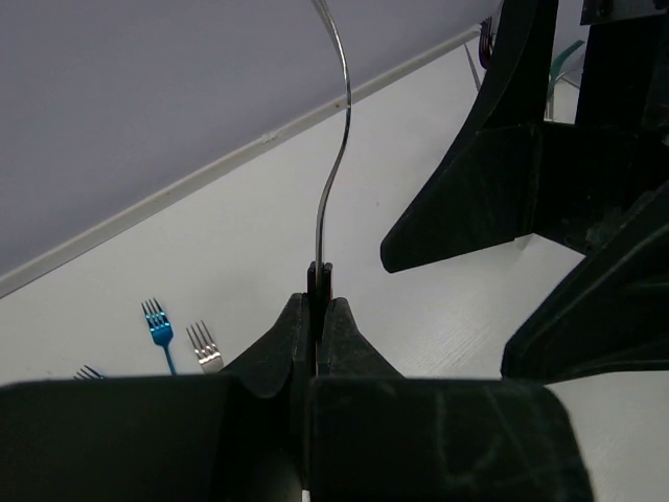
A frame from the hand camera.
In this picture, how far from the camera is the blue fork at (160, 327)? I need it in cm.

~49.3 cm

